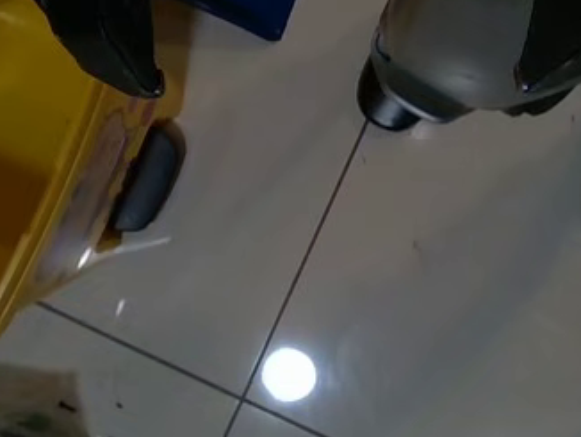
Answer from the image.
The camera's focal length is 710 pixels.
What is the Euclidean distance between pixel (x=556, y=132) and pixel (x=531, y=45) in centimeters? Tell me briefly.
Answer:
The estimated distance from pixel (x=531, y=45) to pixel (x=556, y=132) is 57.7 centimetres.
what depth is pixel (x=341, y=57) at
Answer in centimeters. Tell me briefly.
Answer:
Pixel (x=341, y=57) appears at a camera distance of 64.8 centimetres.
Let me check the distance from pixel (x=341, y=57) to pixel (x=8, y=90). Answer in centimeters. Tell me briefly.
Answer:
The real-world distance between pixel (x=341, y=57) and pixel (x=8, y=90) is approximately 30.8 centimetres.
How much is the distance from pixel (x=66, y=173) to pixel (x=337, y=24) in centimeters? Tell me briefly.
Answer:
A string stretched from pixel (x=66, y=173) to pixel (x=337, y=24) would measure 34.6 centimetres.
